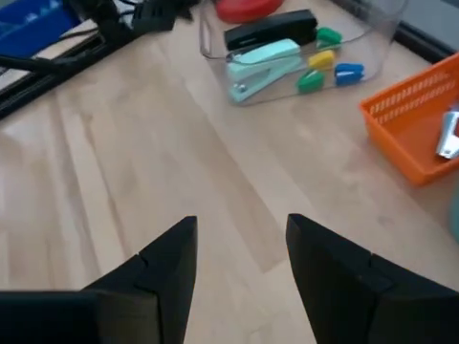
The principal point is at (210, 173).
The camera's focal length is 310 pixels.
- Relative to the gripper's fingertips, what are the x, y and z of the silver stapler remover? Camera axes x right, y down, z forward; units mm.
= (269, -64, 243)
